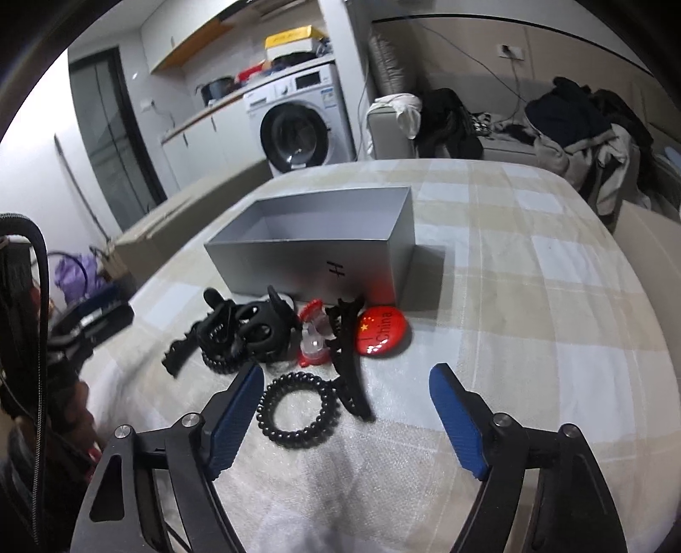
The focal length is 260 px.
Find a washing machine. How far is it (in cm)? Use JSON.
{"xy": [296, 114], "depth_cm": 114.1}
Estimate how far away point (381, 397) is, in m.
0.150
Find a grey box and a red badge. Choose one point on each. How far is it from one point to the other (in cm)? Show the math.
Grey box: pixel (334, 244), depth ≈ 17.6 cm
Red badge: pixel (381, 327), depth ≈ 18.3 cm
Offset in the image plane ≈ 6.6 cm
Depth offset = 18.3 − 17.6 = 0.7 cm
Total distance = √(offset in the image plane² + depth offset²) = √(6.6² + 0.7²) = 6.6 cm
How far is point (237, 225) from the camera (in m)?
0.262
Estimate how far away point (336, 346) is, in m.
0.174
